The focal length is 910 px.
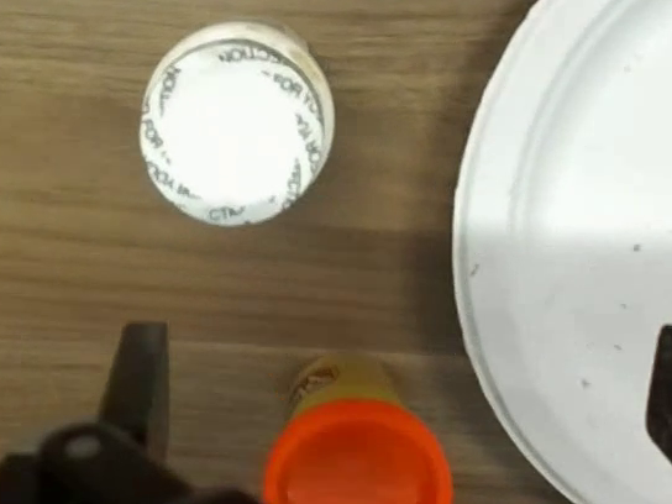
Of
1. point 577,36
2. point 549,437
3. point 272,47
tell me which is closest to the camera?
point 272,47

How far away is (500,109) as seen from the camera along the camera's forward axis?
25.8 centimetres

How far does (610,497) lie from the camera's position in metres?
0.290

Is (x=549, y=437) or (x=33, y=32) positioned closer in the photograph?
(x=33, y=32)

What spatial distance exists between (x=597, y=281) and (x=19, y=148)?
0.184 meters

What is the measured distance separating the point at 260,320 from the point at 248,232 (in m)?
0.029

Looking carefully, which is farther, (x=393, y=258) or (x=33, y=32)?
(x=393, y=258)

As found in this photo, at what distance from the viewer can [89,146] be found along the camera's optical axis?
27.3 cm

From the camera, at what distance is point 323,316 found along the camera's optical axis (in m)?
0.291

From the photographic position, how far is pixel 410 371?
0.297m

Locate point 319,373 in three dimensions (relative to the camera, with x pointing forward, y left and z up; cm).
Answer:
(27.9, 0.6, -3.7)

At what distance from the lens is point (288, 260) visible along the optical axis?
0.285 m

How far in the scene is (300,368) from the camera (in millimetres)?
295

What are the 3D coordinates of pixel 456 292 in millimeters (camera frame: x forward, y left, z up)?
(270, -34, -12)

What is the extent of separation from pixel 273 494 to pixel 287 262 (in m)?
0.077

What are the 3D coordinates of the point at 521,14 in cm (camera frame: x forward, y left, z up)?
(26.9, -5.3, 6.9)

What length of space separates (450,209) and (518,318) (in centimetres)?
3.8

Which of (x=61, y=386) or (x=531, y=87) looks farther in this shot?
(x=61, y=386)

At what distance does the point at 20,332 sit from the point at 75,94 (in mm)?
81

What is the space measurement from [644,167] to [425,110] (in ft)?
0.222

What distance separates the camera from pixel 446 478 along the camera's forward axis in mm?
244

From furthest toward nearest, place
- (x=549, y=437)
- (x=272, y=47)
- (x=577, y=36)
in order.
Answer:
(x=549, y=437) > (x=577, y=36) > (x=272, y=47)

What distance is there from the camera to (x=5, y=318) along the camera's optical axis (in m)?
0.286
